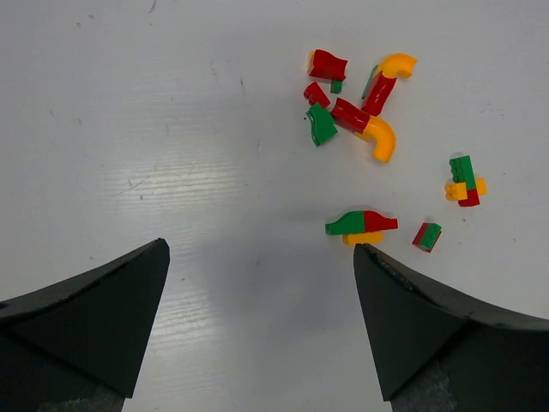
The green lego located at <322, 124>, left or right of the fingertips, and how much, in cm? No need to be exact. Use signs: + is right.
+5
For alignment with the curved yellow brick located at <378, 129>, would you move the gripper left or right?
right
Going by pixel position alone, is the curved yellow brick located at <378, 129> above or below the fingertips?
above
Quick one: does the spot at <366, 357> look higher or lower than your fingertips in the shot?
lower
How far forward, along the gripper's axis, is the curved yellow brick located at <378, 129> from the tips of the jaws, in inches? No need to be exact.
6
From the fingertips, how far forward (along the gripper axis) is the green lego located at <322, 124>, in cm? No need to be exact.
16
